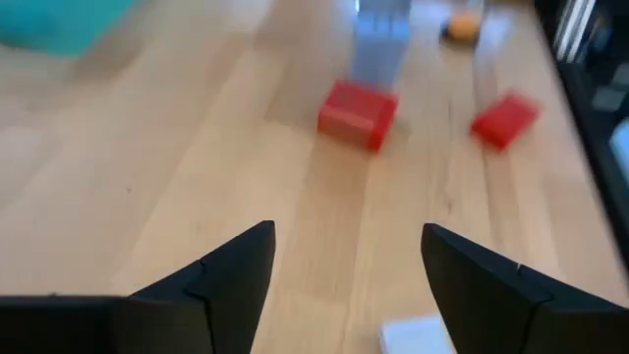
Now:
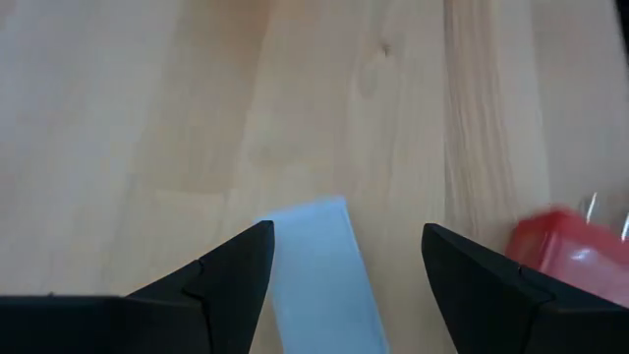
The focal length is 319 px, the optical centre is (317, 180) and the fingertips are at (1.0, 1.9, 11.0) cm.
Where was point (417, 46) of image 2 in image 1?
[470, 204]
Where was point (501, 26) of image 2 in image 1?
[524, 193]
